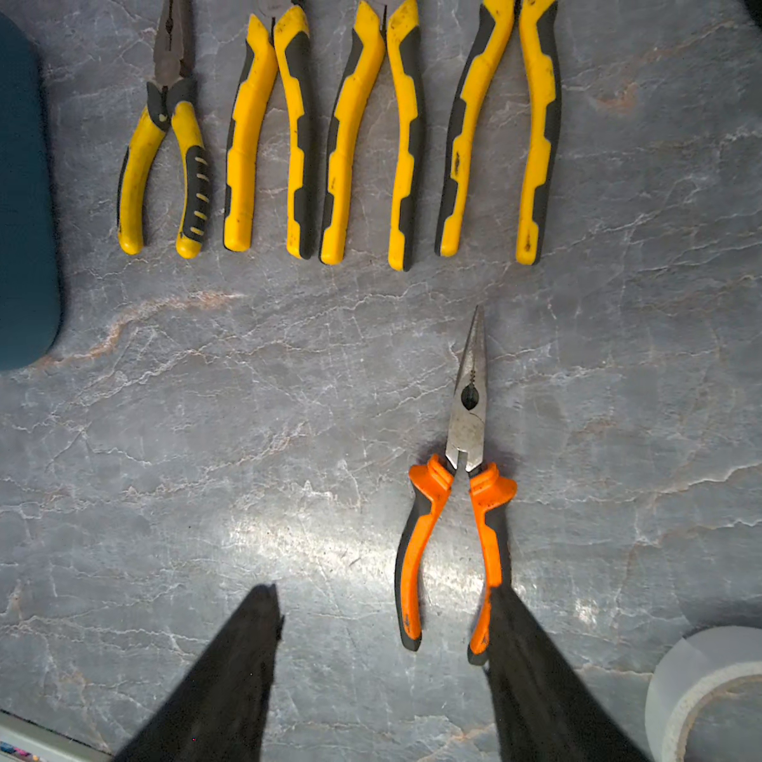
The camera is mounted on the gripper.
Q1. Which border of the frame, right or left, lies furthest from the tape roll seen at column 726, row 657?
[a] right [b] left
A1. b

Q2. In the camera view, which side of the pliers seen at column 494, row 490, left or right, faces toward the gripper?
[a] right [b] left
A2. b

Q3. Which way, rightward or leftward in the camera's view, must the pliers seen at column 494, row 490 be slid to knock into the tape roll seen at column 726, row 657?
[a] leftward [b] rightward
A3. b

